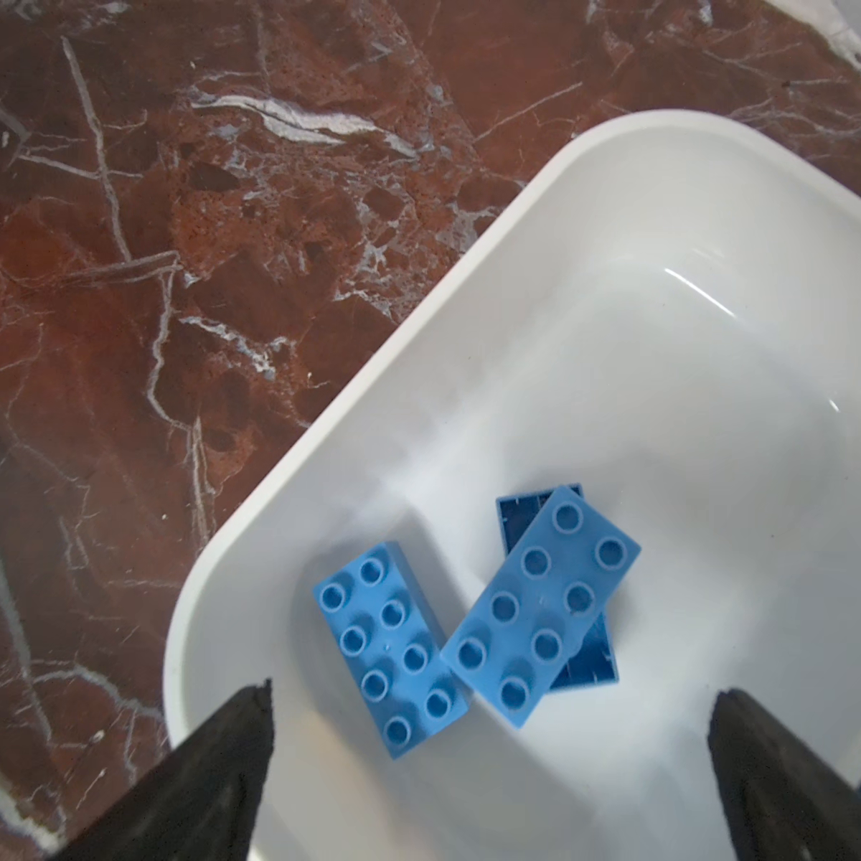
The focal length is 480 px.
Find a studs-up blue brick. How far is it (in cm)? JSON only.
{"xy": [370, 599], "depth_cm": 17.4}
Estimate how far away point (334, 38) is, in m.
0.253
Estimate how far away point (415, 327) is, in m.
0.146
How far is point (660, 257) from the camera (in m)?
0.209
